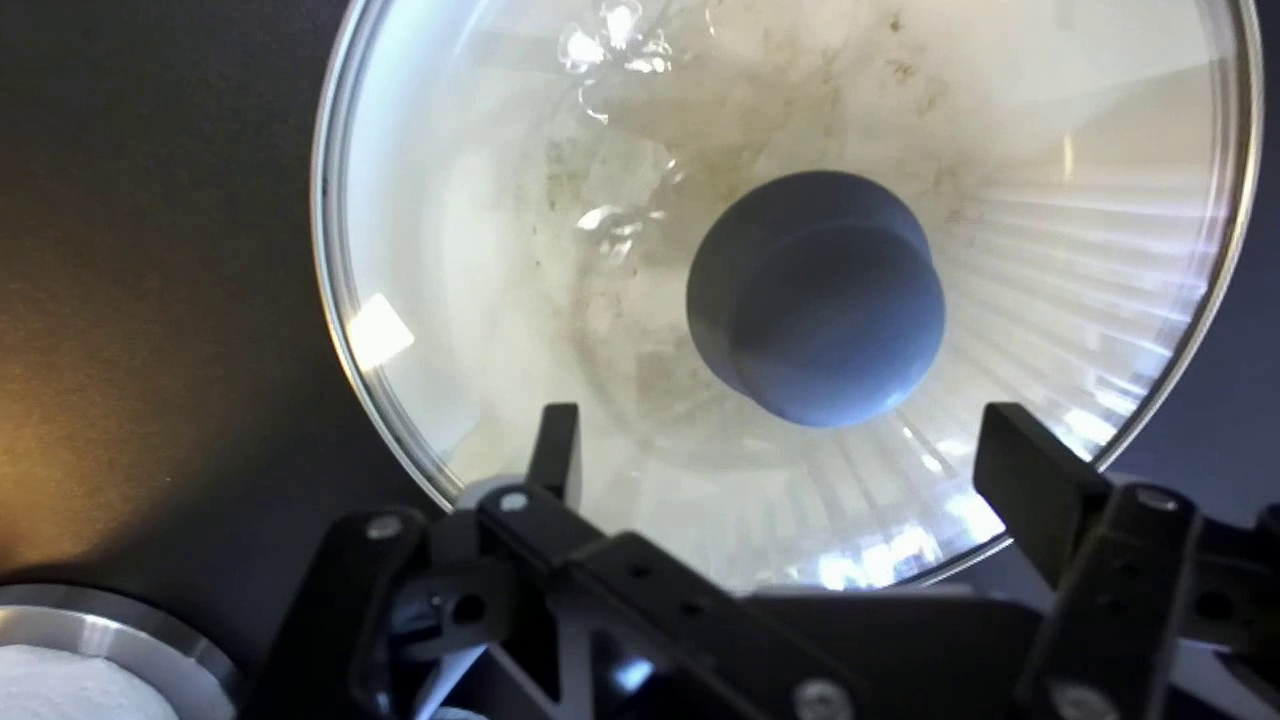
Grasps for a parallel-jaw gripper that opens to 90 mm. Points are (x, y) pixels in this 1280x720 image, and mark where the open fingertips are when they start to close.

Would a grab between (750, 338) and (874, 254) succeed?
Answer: No

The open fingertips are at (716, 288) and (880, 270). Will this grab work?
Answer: No

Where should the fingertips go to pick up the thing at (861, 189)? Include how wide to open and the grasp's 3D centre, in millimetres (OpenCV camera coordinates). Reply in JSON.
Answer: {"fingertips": [[672, 377], [941, 170]], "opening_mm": 88, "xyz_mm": [41, -22, 196]}

